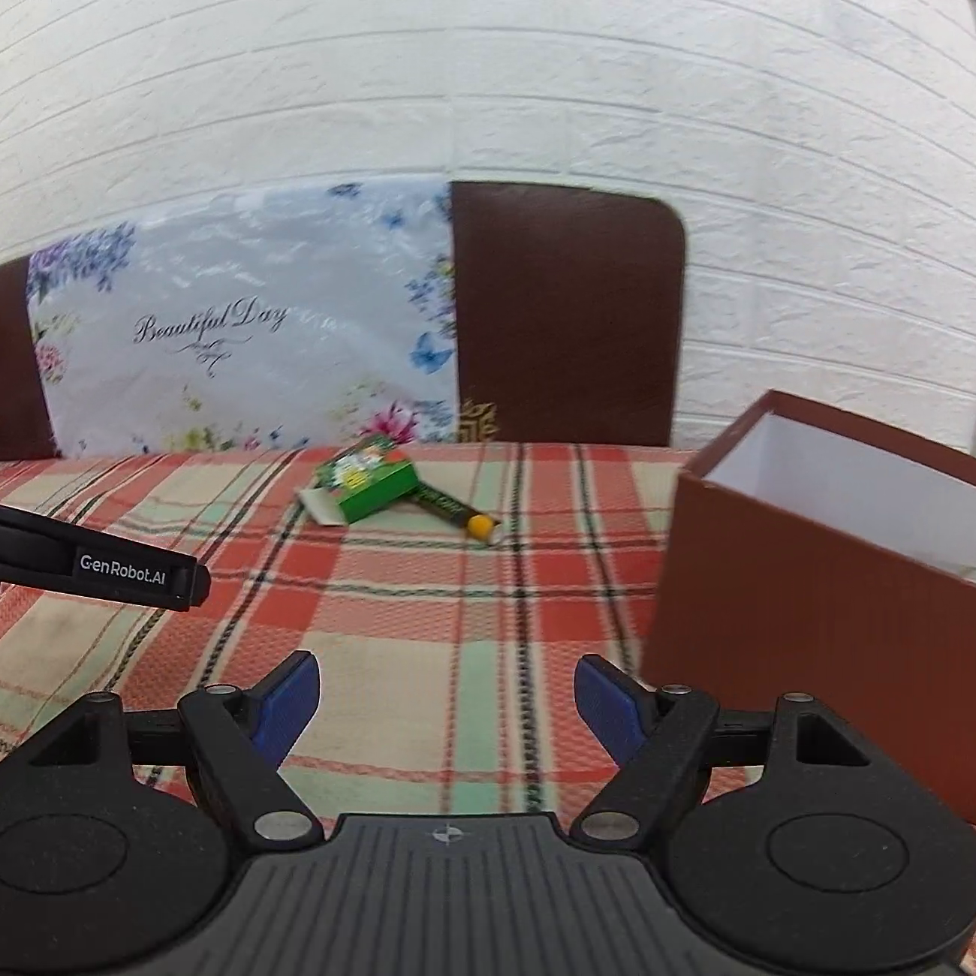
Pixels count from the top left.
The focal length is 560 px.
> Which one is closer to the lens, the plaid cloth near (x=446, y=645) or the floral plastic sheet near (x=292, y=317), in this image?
The plaid cloth.
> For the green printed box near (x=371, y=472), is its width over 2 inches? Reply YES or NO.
YES.
